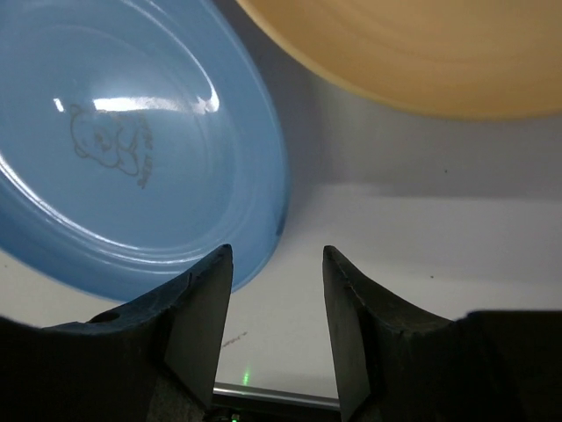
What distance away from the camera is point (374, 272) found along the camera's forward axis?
8.12 inches

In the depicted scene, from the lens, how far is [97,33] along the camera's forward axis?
14.4 cm

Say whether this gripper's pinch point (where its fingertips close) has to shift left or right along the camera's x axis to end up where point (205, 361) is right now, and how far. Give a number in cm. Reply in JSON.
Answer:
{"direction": "left", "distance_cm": 1.9}

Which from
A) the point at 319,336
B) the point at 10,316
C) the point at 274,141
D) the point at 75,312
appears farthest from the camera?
the point at 10,316

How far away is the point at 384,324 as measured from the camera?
6.5 centimetres

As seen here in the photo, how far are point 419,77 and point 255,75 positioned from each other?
6.3cm

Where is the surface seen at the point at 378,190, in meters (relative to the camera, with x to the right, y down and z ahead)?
(0.045, -0.009, 0.172)

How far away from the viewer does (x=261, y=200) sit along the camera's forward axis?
0.176m

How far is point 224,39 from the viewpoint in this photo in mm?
136

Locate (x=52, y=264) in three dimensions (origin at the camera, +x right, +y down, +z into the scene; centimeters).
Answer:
(-15.6, 3.6, 22.5)

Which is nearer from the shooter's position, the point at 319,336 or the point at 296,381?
the point at 319,336

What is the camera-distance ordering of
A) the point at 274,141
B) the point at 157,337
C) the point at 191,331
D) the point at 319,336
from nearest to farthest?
the point at 157,337 < the point at 191,331 < the point at 274,141 < the point at 319,336

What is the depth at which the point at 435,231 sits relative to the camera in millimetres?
182

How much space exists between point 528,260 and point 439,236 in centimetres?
5.0

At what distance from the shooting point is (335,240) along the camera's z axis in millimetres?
195

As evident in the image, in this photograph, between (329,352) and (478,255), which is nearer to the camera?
(478,255)

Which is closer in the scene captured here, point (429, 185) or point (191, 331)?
point (191, 331)

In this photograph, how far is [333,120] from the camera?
154 millimetres

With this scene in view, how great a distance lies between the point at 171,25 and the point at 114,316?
0.116m

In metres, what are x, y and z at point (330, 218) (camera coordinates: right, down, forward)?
(0.023, 0.005, 0.187)

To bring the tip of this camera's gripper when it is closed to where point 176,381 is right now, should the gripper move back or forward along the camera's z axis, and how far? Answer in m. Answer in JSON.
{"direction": "back", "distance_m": 0.072}

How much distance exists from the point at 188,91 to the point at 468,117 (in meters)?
0.115

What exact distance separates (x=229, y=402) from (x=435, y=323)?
12.48 inches

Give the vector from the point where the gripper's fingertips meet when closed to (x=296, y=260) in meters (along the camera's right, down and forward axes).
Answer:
(0.010, 0.013, 0.061)

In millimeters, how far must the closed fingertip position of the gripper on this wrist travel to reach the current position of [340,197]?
49

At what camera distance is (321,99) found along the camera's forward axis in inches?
5.86

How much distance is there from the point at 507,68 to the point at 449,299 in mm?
140
